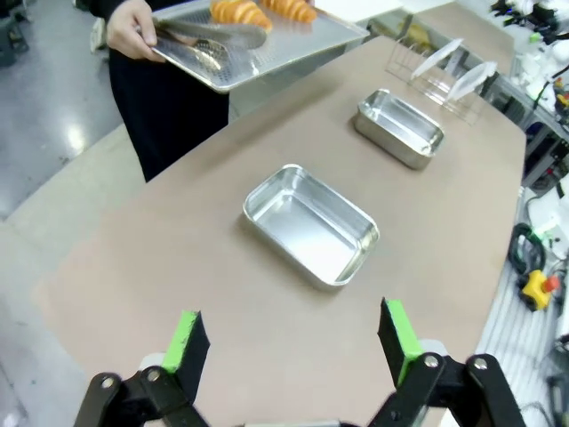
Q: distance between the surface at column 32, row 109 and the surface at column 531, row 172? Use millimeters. 3447mm
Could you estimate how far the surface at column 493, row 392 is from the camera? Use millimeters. 71mm
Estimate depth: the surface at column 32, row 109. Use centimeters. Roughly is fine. 170cm
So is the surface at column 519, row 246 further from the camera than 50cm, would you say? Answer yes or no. yes
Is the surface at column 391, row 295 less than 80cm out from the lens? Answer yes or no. yes
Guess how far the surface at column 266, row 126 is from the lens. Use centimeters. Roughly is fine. 61cm
